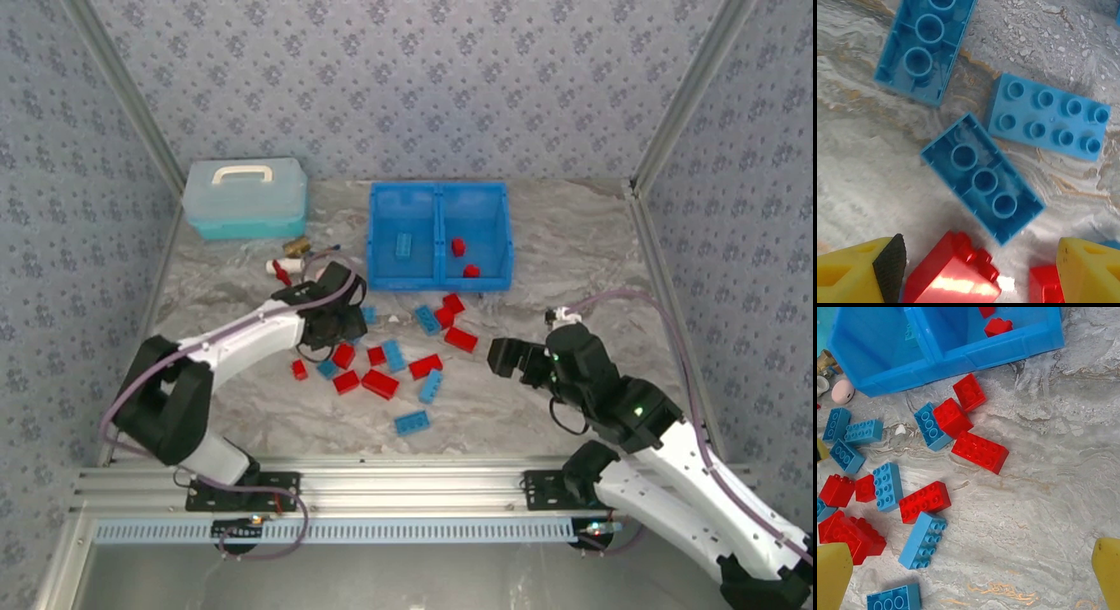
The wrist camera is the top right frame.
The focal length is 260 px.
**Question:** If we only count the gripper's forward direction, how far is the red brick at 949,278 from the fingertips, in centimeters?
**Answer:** ~1.3 cm.

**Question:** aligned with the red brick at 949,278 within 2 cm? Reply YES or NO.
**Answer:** NO.

